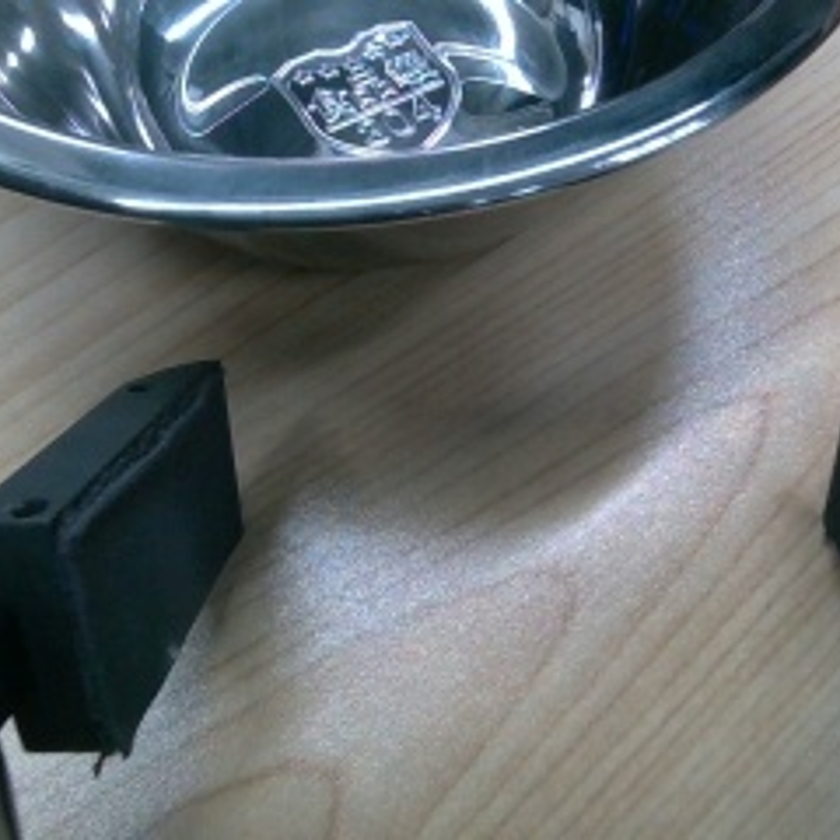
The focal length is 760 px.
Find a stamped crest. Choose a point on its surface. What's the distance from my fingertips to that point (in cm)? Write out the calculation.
Where the fingertips would meet: at (554, 434), depth ~ 11.2 cm
Stamped crest: at (369, 92), depth ~ 13.3 cm
Ahead = object depth - fingertip depth = 13.3 - 11.2 = 2.1 cm
Right of the fingertips ~ -3.1 cm
Down from the fingertips ~ -6.0 cm
Straight-line distance = sqrt(ahead**2 + right**2 + down**2) = sqrt(2.1**2 + (-3.1)**2 + (-6.0)**2) = 7.1 cm
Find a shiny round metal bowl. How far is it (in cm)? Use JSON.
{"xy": [246, 117], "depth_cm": 13.0}
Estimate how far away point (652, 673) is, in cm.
9.4
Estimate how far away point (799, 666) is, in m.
0.095
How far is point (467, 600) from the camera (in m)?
0.097
